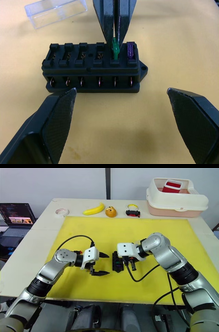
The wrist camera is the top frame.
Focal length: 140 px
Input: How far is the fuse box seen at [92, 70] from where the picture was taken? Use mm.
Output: That's 118 mm.
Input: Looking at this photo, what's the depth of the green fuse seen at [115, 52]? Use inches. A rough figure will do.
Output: The green fuse seen at [115, 52] sits about 5 in away.
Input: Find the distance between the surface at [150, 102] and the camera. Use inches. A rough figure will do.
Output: That's 5 in.
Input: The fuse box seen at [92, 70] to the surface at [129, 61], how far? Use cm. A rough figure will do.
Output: ~3 cm
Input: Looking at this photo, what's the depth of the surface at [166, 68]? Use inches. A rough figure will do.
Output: It's 6 in away.
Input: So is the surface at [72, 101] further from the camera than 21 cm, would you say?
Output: nope
